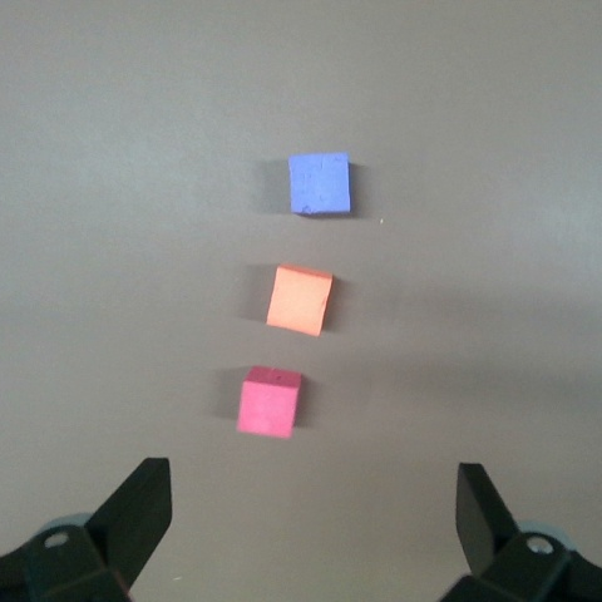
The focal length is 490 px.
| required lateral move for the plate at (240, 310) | Not in view |
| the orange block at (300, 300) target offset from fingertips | Left 3.9 cm, then up 3.7 cm, then forward 36.8 cm |
